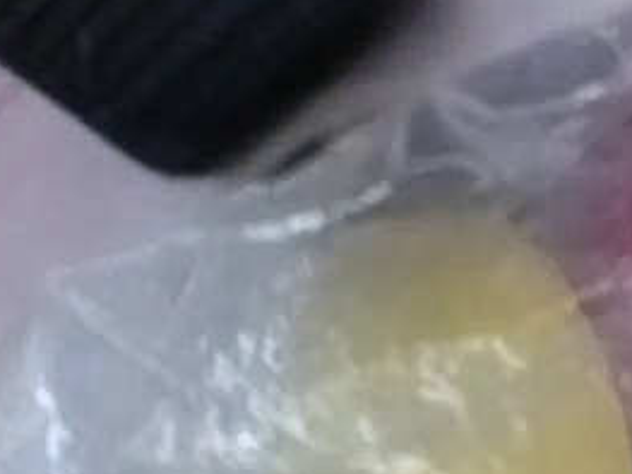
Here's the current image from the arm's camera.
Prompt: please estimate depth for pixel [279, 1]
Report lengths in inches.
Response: The camera is 1.2 inches from pixel [279, 1].

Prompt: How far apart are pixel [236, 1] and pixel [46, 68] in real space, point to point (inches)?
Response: 0.4 inches

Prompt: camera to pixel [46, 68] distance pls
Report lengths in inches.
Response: 1.4 inches, roughly.

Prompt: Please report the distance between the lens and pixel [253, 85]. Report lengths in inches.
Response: 1.3 inches or so.

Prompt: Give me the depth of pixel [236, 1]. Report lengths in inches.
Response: 1.2 inches from the camera.

